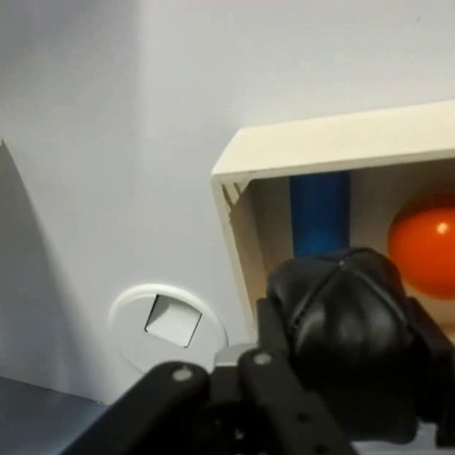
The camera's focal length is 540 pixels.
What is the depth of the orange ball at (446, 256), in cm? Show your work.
Physical size: about 4.2 cm
Edges: (446, 206), (446, 299)
Size in the image = 299 - 206 = 93 px
Distance = focal length * physical size / size in the image = 540 * 4.2 / 93 = 24.4 cm
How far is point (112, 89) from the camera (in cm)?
27.9
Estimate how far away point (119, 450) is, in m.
0.094
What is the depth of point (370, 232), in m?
0.288
